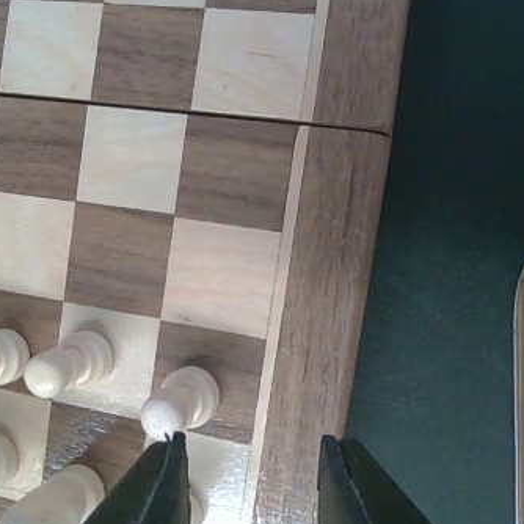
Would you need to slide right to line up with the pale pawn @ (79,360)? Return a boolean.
false
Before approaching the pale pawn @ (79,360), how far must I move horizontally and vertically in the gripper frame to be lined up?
46 mm left / 25 mm down.
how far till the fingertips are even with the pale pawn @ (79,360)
64 mm forward.
